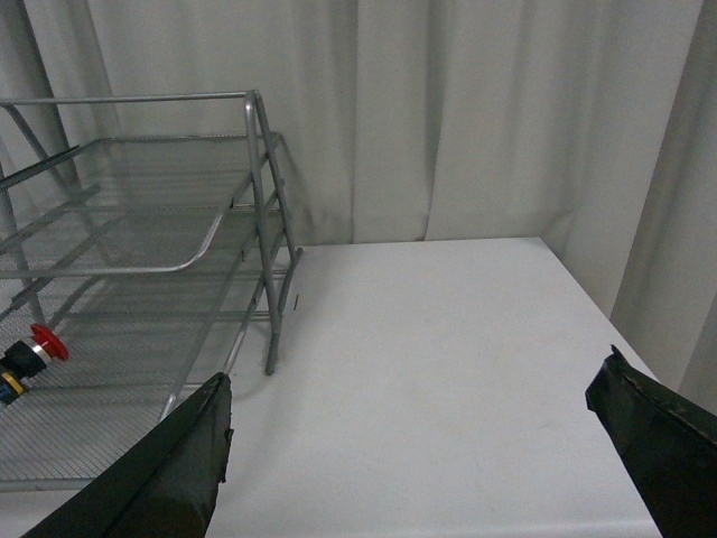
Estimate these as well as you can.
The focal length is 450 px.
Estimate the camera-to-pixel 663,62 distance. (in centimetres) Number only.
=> 53.5
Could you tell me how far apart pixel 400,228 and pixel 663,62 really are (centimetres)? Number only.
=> 40.1
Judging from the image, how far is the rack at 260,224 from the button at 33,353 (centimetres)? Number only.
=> 23.4
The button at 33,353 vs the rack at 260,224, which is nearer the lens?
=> button
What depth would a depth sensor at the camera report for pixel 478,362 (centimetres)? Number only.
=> 49.1
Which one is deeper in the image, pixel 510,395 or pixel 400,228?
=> pixel 400,228
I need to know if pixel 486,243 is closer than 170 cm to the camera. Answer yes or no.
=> yes
